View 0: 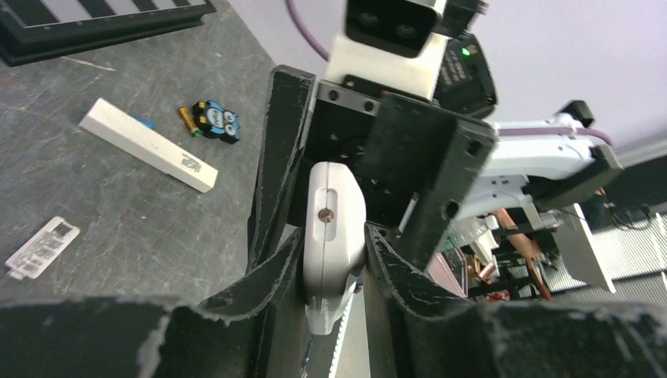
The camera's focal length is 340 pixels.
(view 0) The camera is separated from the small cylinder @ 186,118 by 46.2 cm.
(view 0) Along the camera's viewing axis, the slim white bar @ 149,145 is 38.1 cm out.
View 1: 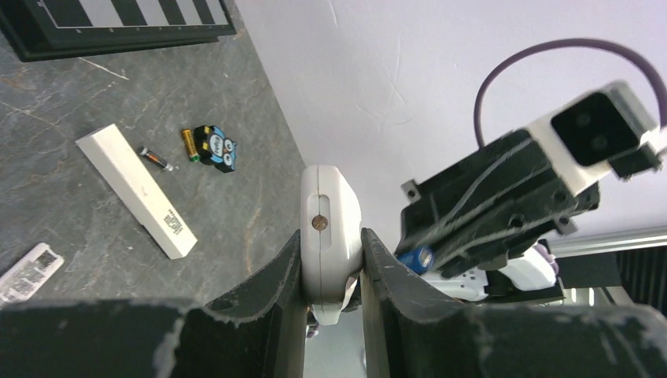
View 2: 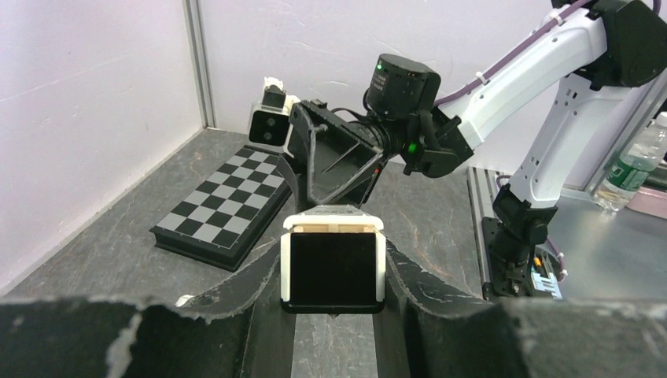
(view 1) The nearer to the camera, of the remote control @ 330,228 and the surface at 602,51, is the remote control @ 330,228.
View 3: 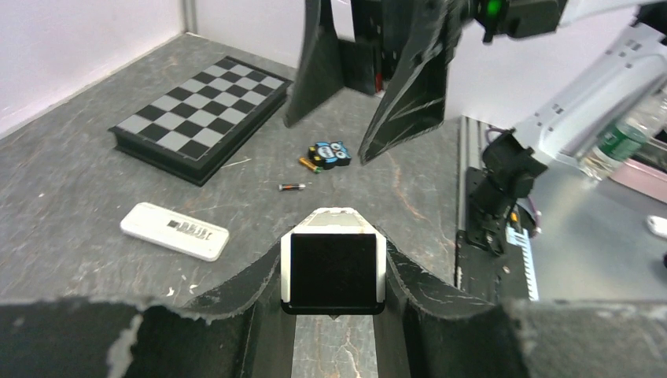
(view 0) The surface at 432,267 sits 95.0 cm from the camera.
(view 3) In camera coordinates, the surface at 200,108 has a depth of 58.5 cm.
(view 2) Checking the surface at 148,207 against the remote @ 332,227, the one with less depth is the remote @ 332,227.
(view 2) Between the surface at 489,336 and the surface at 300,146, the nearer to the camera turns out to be the surface at 489,336.
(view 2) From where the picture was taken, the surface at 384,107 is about 36.1 cm away.
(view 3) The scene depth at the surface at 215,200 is 50.6 cm.
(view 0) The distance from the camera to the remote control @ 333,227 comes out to 11.1 cm.
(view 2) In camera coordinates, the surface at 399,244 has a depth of 64.0 cm.
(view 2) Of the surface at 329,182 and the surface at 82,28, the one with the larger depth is the surface at 82,28.
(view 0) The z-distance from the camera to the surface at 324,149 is 20.2 cm.
